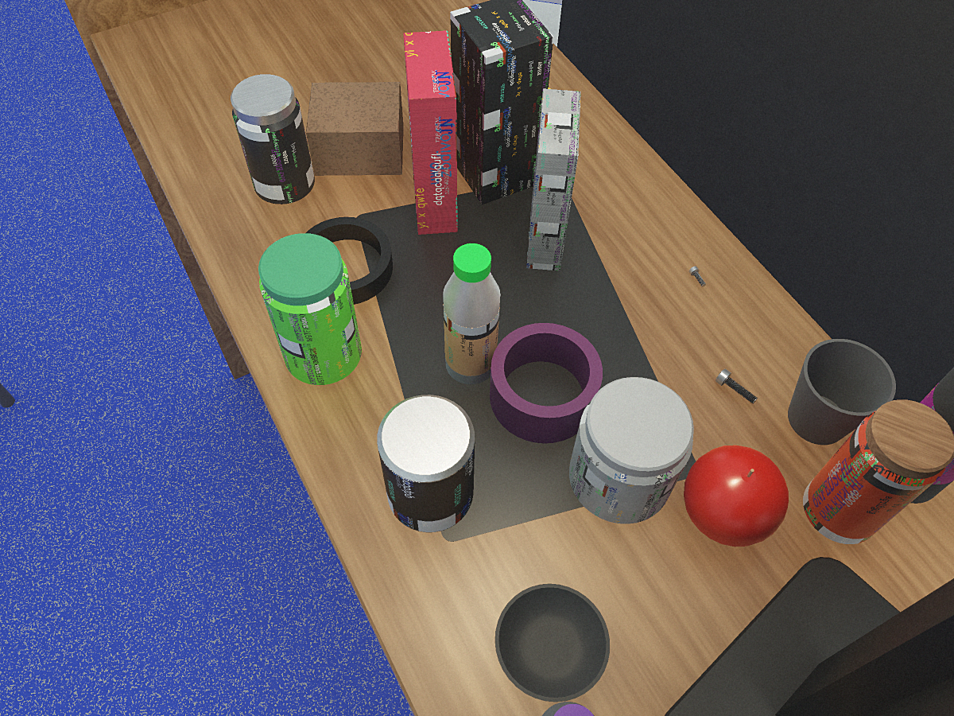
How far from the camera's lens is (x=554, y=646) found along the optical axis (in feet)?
2.11

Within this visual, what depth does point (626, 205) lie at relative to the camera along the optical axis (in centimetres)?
90.0

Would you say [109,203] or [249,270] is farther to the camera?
[109,203]

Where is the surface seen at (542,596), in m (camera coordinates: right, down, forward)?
(0.052, 0.188, 0.654)

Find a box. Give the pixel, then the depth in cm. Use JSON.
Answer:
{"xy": [432, 130], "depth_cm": 75.5}

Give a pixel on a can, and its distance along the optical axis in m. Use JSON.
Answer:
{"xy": [428, 461], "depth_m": 0.610}

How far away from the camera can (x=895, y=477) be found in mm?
591

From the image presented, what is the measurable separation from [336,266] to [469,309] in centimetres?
11.4

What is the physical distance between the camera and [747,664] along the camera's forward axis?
2.073 feet

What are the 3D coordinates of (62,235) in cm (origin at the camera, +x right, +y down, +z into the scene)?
(-97.8, -28.8, 194.9)

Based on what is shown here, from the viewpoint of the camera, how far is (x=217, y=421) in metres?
1.69

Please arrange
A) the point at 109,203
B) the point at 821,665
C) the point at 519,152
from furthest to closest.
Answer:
the point at 109,203
the point at 519,152
the point at 821,665

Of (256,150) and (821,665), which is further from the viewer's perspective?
(256,150)

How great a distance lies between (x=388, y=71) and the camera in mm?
1015

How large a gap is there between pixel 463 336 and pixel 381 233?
0.19 m

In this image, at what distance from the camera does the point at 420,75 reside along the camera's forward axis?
0.74m

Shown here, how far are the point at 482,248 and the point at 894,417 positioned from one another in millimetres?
331

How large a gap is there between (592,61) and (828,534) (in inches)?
38.76

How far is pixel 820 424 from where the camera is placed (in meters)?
0.71
